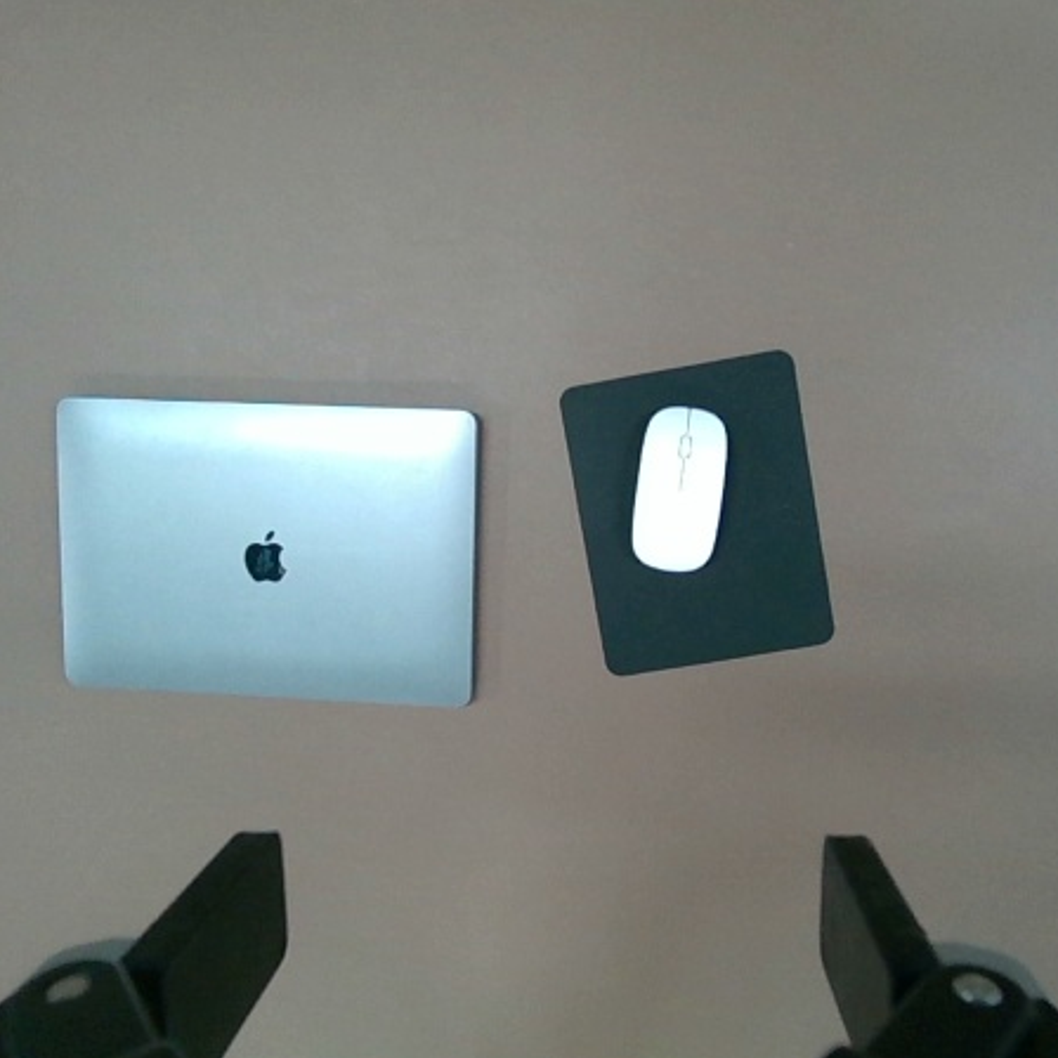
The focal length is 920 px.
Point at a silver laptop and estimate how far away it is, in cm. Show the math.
Pixel: (258, 549)
Edges: (62, 544), (473, 558)
Size in the image = sqrt((473 - 62)**2 + (558 - 544)**2) = 411 px
True size ~ 30.2 cm
Depth = focal length * true size / size in the image = 920 * 30.2 / 411 = 67.6 cm
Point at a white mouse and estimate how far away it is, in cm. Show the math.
Pixel: (683, 461)
Edges: (670, 569), (689, 410)
Size in the image = sqrt((689 - 670)**2 + (569 - 410)**2) = 160 px
True size ~ 10.9 cm
Depth = focal length * true size / size in the image = 920 * 10.9 / 160 = 62.7 cm
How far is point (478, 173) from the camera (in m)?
0.625
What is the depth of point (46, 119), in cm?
63.3
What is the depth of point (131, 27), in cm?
62.5
